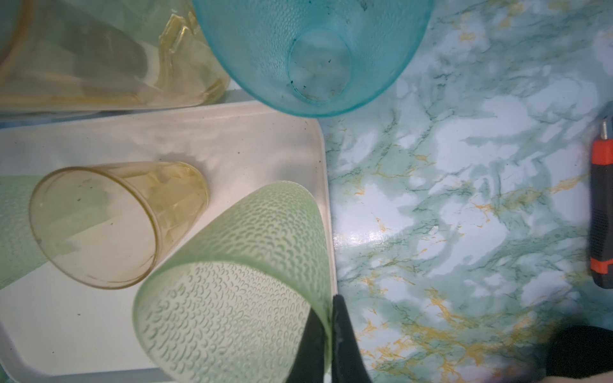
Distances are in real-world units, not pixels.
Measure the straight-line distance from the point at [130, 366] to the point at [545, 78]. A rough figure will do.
Close to 51 centimeters.

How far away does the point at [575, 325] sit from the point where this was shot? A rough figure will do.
Maybe 23 centimeters.

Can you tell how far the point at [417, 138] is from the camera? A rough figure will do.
Looks like 19 centimeters.

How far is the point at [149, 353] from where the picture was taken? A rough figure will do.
Looks like 9 centimeters.

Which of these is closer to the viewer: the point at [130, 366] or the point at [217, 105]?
The point at [217, 105] is the nearer one.

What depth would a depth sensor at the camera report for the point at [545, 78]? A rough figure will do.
I'd estimate 18 centimeters.

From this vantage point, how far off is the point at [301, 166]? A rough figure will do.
It's 19 centimeters away.

